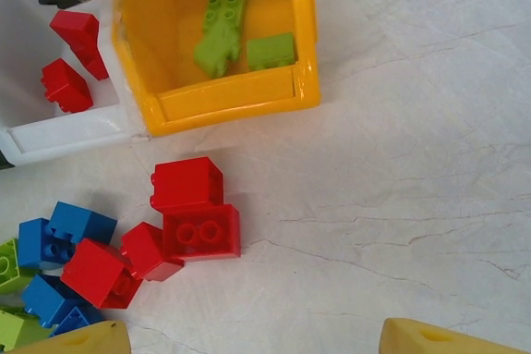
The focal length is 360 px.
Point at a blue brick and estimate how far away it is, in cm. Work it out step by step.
Pixel: (43, 251)
Endpoints: (46, 219), (46, 269)
Apparent size = 269 - 219 = 50 px
Physical size ~ 3.6 cm
Distance = focal length * physical size / apparent size = 360 * 3.6 / 50 = 25.9 cm
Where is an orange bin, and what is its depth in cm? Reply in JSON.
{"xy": [158, 27], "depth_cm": 27.3}
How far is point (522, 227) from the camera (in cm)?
20.7
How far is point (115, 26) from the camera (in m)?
0.224
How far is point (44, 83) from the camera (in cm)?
29.3
